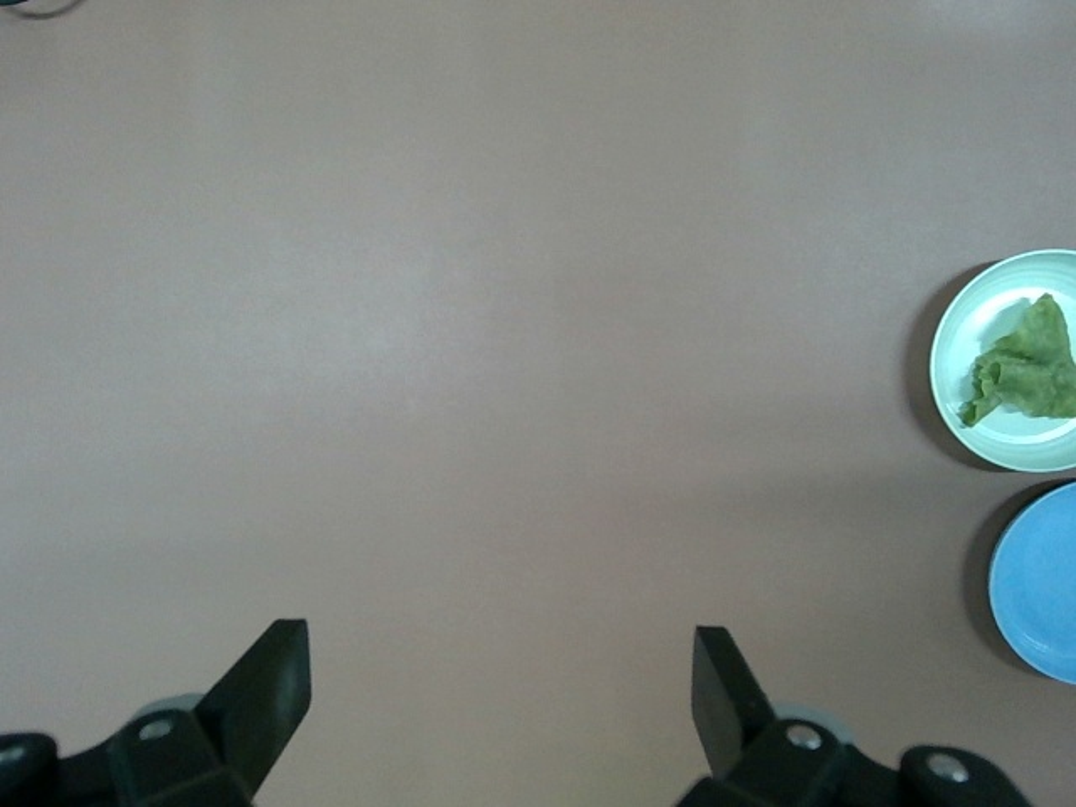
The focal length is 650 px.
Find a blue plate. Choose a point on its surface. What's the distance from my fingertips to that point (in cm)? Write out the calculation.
Where the fingertips would meet: at (502, 657), depth ≈ 16.4 cm
Blue plate: at (1033, 570), depth ≈ 61.2 cm
Forward = object depth − fingertip depth = 61.2 − 16.4 = 44.8 cm
Right of the fingertips ≈ 47.5 cm
Down from the fingertips ≈ 8.9 cm
Total distance = √(forward² + right² + down²) = √(44.8² + 47.5² + 8.9²) = 65.9 cm
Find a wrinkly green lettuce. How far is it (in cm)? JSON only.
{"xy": [1026, 374], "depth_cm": 58.6}
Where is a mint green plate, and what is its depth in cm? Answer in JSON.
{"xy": [1014, 441], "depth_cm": 59.7}
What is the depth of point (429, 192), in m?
0.617
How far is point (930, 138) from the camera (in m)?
0.588
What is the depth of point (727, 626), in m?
0.641
